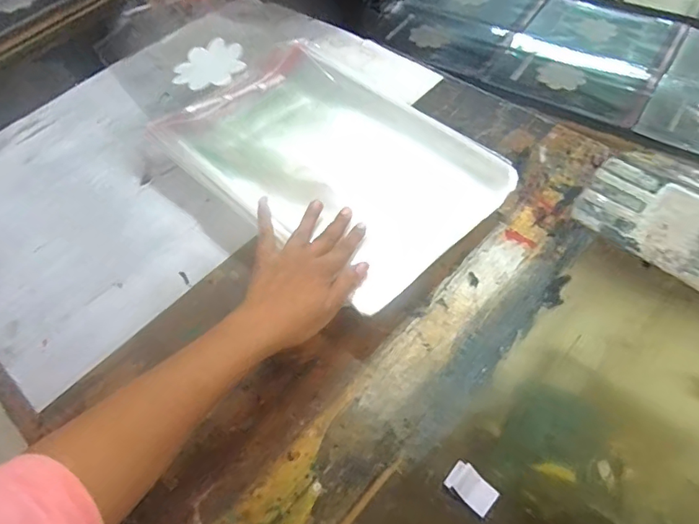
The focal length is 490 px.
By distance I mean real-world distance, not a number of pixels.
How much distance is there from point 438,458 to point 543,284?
0.233 m

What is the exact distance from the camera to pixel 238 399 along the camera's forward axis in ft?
1.657

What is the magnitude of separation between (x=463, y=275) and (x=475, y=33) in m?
1.151

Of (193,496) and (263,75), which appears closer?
(193,496)

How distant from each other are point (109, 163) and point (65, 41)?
874 millimetres

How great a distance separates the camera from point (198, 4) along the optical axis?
0.754 meters

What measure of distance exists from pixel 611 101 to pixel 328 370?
3.592ft

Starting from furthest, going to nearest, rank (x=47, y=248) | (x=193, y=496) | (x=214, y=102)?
(x=214, y=102)
(x=47, y=248)
(x=193, y=496)

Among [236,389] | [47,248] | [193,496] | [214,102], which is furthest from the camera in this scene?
[214,102]

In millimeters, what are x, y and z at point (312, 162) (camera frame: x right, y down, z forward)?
(-50, -132, 652)

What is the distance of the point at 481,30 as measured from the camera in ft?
4.791

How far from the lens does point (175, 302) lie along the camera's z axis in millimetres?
585

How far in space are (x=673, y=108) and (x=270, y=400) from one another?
1.223 metres

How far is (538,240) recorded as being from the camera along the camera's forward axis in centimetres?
59.7

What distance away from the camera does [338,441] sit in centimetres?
47.9

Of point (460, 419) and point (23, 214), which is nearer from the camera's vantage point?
point (460, 419)

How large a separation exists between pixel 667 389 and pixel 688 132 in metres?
0.908

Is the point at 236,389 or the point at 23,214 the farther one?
the point at 23,214

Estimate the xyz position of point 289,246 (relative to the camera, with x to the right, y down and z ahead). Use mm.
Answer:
(-63, -16, 516)

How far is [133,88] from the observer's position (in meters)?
0.792

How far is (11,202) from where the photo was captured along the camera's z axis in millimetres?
673

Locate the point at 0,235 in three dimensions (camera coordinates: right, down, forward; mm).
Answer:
(-459, -35, 645)

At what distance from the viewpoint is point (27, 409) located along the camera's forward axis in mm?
517
